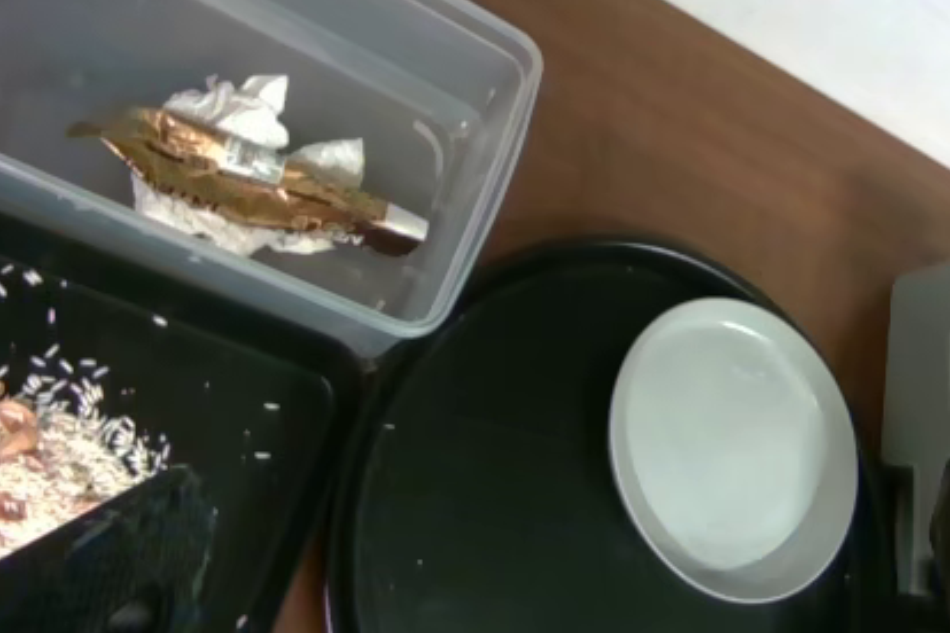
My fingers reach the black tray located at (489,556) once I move 50 millimeters to the left, 264 millimeters down and 220 millimeters forward.
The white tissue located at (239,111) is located 349 millimeters from the end effector's fingertips.
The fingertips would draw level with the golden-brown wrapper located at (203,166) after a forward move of 273 millimeters.
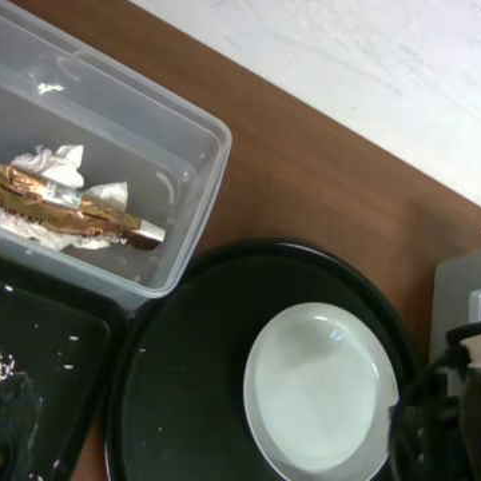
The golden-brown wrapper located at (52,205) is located 331 millimeters from the end effector's fingertips.
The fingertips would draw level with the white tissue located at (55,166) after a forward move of 300 millimeters.
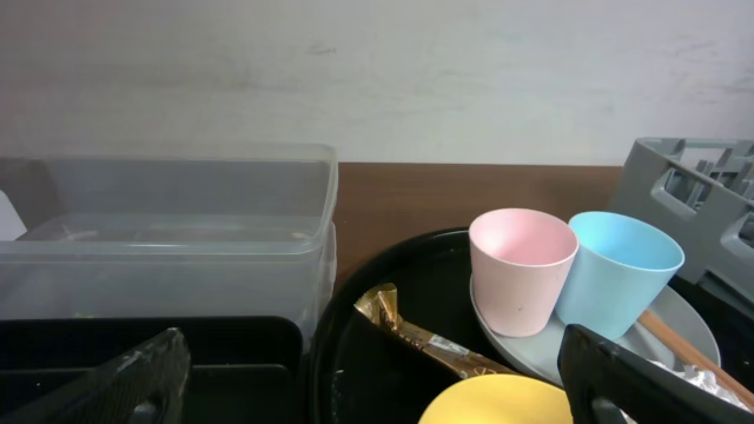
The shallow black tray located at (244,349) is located 220 millimeters from the end effector's fingertips.
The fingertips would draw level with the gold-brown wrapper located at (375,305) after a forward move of 191 millimeters.
